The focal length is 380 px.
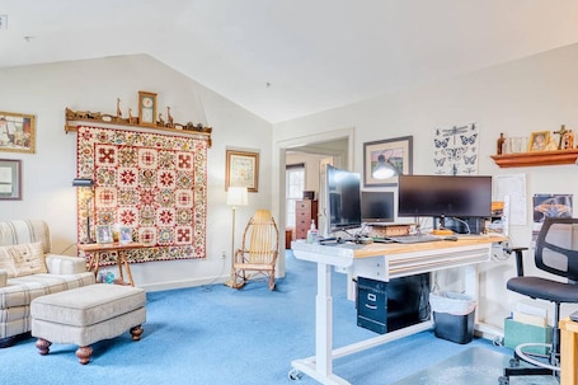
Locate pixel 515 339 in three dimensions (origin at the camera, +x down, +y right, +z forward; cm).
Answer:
(111, 170, 285)

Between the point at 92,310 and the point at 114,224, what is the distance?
6.25ft

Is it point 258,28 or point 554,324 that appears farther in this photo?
point 258,28

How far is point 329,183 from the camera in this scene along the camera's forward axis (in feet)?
7.76

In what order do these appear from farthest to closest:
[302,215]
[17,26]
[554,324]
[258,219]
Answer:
1. [302,215]
2. [258,219]
3. [17,26]
4. [554,324]

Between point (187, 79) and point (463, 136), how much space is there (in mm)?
3444

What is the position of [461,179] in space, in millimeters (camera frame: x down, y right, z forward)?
(-103, 1407, 3103)

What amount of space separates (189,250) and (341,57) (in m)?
3.02

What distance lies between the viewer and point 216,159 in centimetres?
527

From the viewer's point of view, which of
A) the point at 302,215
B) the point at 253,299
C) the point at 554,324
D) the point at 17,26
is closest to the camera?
the point at 554,324

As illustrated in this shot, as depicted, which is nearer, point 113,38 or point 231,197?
point 113,38

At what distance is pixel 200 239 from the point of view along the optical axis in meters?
5.10

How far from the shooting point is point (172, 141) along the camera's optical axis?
488 cm

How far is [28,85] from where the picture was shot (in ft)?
13.3

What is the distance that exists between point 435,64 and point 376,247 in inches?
78.6

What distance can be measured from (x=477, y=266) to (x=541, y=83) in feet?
5.05

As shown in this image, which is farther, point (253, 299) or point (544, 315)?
point (253, 299)

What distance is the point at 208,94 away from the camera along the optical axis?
5.20 meters

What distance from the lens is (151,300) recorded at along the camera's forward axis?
14.2 ft

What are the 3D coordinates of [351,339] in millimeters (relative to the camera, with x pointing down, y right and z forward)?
(1227, 519, 3172)

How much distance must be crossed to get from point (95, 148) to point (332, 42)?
9.35ft

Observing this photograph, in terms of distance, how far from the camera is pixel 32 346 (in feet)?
9.78

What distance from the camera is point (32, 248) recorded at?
3.64m
